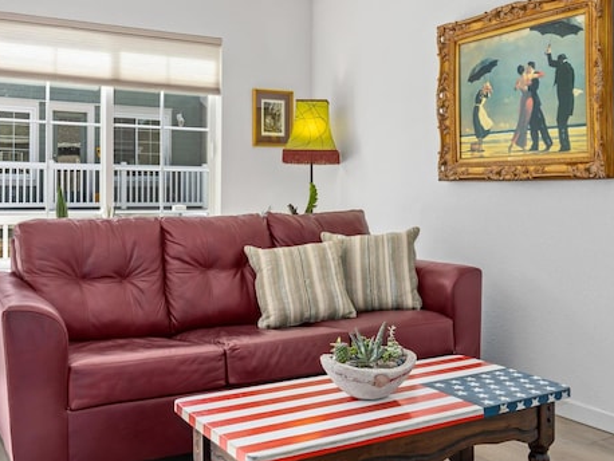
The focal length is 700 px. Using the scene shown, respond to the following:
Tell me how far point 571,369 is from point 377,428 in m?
1.80

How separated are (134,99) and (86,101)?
0.32 meters

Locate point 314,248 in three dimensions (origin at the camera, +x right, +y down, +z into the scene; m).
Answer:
(0.03, 0.09, 3.28)

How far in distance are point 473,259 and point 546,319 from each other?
55 centimetres

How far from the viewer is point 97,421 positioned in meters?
2.39

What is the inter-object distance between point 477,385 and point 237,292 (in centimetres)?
128

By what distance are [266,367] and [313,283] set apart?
0.55 m

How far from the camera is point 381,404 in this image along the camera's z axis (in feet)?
6.85

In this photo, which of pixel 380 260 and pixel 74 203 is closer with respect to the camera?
pixel 380 260

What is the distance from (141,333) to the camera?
2988mm

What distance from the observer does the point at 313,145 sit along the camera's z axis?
4651mm

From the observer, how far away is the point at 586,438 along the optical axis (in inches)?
121

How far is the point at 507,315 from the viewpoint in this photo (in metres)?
3.66

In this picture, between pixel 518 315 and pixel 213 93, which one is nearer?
pixel 518 315

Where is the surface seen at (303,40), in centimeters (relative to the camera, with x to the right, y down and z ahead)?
(-3, -138, 513)

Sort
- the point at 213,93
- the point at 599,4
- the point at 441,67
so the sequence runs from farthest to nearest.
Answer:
the point at 213,93 > the point at 441,67 > the point at 599,4

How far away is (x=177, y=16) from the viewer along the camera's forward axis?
4.58 metres

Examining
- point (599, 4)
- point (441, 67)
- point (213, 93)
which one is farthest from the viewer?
point (213, 93)

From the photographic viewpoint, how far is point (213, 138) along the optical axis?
15.9 feet

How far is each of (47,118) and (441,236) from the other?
98.0 inches

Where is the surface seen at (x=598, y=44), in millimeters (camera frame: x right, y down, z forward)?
(1251, -797, 3099)

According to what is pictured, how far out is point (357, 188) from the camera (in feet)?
15.7

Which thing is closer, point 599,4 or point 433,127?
point 599,4
